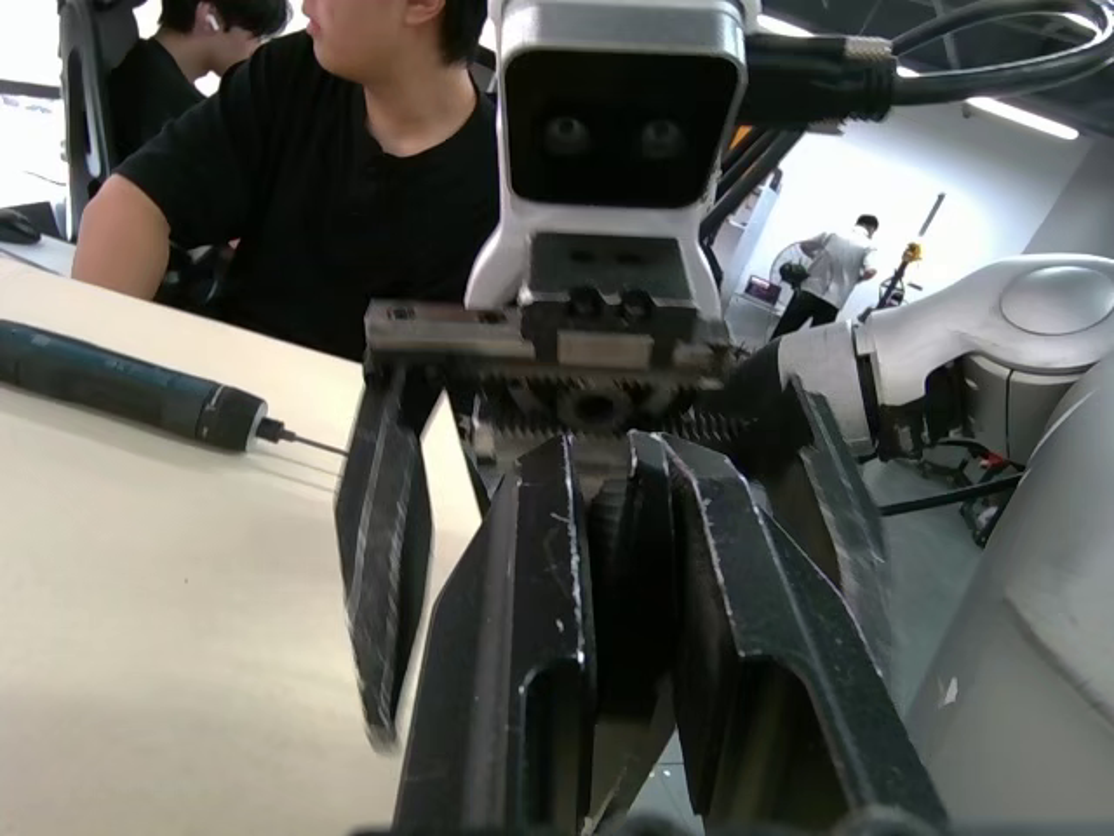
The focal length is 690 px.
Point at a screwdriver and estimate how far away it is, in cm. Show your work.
Location: (120, 385)
Edges: (158, 428), (176, 370)
Size in pixels = sqrt((176 - 158)**2 + (428 - 370)**2) = 61 px
True size ~ 3.8 cm
Distance = focal length * true size / size in pixels = 690 * 3.8 / 61 = 43.0 cm
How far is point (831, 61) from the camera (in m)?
0.142
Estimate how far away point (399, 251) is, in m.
0.854
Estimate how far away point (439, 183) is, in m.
0.839
